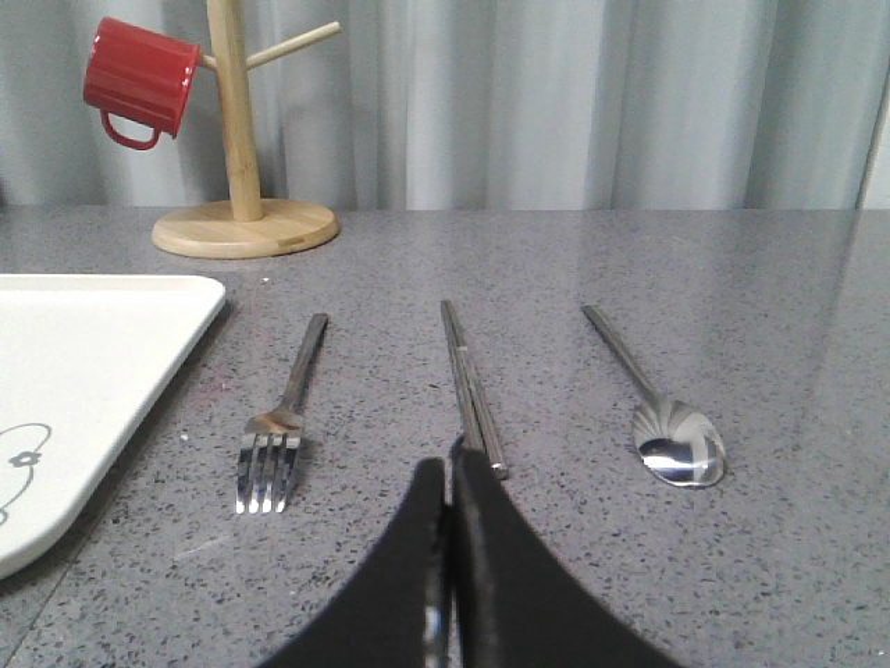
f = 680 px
Question: What's the left-right separation from the fingertips to the spoon, in cm? Tell me briefly.
Answer: 9.8 centimeters to the right to line up with the spoon.

Question: What is the depth value of the spoon, in cm? Tell me briefly.
Answer: About 29.6 centimeters.

